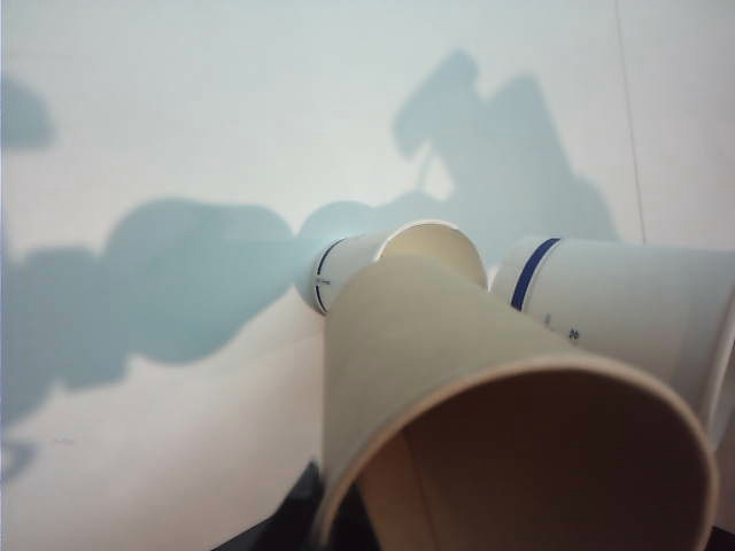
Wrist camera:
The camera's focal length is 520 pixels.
Q1. Which is further into the scene, point (466,93) or point (629,209)?
A1. point (629,209)

Q2. Which is further into the scene, point (302,178) or point (63,83)?
A2. point (302,178)

Q3. Which is further into the scene, point (420,436) or point (250,124)?
A3. point (250,124)

Q4. Distance from point (302,178) to point (242,107)? [cm] Number only.
A4. 5.0

Q5. Need depth of point (242,107) from the camera. [cm] Number only.
A5. 28.4

Q6. What's the 3D distance point (420,436) to point (63,83)? [cm] Number only.
A6. 22.3

Q7. How far would I have to move to get from point (629,209) to point (466,93) in a straight line? [cm] Number only.
A7. 21.2

